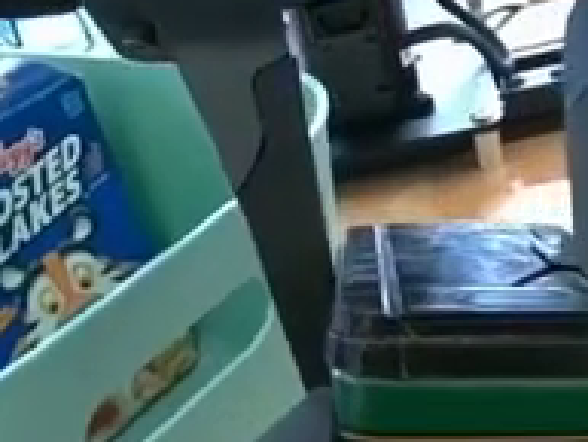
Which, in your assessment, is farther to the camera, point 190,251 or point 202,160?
point 202,160

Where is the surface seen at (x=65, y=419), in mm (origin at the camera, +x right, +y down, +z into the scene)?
(-47, 41, 207)

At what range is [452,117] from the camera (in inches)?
18.17

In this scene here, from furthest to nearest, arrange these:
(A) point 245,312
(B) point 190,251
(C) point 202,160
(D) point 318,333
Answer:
(C) point 202,160, (A) point 245,312, (B) point 190,251, (D) point 318,333

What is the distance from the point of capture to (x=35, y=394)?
0.199 m

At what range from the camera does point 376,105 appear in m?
0.469

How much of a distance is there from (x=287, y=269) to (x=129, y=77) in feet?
0.670

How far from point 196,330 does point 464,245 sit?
0.512 feet

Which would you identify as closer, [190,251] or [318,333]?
[318,333]

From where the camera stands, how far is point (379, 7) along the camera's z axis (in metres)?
0.459

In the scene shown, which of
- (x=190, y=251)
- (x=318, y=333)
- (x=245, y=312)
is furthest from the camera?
(x=245, y=312)

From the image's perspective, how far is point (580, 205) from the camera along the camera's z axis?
149mm

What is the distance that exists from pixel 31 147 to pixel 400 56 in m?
0.209

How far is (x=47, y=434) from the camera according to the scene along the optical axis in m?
0.203

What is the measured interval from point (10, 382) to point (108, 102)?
159mm

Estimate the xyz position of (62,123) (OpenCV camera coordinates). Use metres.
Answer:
(-0.073, -0.031, 0.324)

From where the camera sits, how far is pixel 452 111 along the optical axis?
18.27 inches

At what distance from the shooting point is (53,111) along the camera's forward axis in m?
0.321

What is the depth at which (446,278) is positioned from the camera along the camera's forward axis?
0.324 feet

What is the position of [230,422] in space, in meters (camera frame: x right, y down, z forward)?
(-0.015, 0.050, 0.246)

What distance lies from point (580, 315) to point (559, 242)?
0.024m

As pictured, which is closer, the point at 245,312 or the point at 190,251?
the point at 190,251
